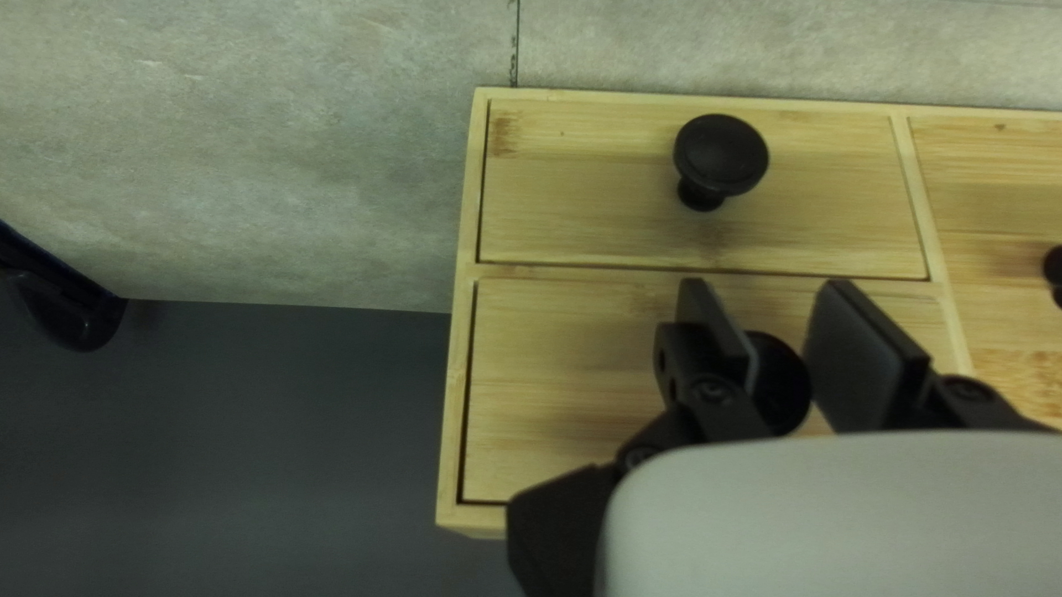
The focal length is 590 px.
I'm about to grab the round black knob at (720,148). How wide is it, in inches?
1.1in
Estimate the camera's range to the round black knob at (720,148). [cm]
18.9cm
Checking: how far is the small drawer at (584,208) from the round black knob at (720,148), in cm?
4.8cm
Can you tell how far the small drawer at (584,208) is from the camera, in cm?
20.2cm
